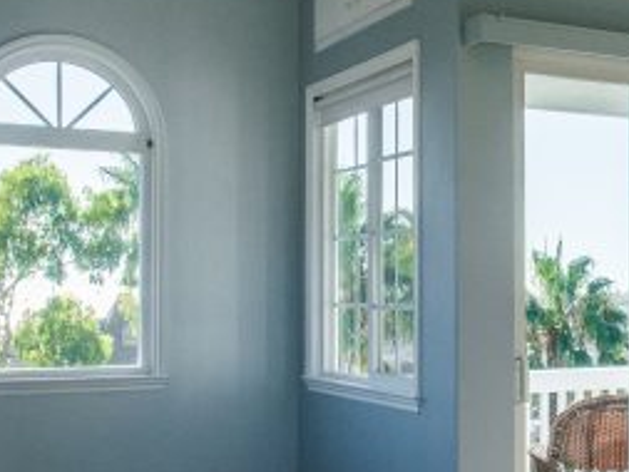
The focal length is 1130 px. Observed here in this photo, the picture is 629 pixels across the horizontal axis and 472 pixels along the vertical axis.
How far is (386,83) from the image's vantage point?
503 centimetres

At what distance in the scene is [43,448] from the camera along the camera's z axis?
546cm

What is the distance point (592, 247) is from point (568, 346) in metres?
0.44

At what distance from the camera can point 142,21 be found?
18.6 feet

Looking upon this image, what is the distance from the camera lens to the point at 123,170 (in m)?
5.70

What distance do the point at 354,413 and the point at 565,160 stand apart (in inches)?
60.7

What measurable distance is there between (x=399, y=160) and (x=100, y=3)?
5.52ft

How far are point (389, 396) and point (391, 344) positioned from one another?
0.26m

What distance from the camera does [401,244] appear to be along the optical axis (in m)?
4.97

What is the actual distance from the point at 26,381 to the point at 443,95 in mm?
2384

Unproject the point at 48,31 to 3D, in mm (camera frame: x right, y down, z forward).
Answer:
(-1216, -950, 5491)

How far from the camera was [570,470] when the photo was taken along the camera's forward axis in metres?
4.72

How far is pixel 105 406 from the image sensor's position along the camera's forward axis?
5.56 meters

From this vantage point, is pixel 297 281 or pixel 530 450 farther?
pixel 297 281

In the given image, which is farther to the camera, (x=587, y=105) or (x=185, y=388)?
(x=185, y=388)

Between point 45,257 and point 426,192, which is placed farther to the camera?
point 45,257

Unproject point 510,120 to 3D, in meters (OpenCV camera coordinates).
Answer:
(0.79, -0.47, 4.52)

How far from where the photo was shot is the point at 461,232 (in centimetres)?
442

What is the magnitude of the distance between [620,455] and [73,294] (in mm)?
2689

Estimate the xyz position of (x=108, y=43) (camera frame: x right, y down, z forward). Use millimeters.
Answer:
(-970, -919, 5613)

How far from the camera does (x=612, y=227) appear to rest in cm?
475
